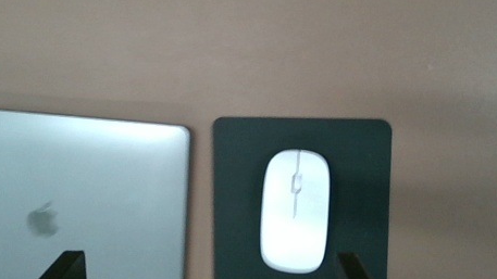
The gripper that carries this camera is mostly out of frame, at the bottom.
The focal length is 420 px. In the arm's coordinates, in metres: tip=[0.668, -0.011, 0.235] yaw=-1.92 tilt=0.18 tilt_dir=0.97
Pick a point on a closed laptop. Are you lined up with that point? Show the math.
Closed laptop: at (48, 214)
Going straight down, the gripper lands at: (268, 172)
Error right in the picture ≈ -0.228 m
Error up in the picture ≈ -0.047 m
Picture right, in the arm's axes = (cos(yaw), sin(yaw)) = (cos(-1.92), sin(-1.92)) = (-0.342, -0.940)
Picture up, in the arm's axes = (-sin(yaw), cos(yaw)) = (0.940, -0.342)
Move = error right × picture right + error up × picture up = -0.228 × (-0.342, -0.940) + (-0.047) × (0.940, -0.342) = (0.034, 0.230) m
Target = tip + move = (0.668, -0.011) + (0.034, 0.230) = (0.702, 0.219) m
Distance to move = √(0.034² + 0.230²) = 0.232 m
Lined up (within 0.02 m)? 0.232 ≥ 0.02, so no
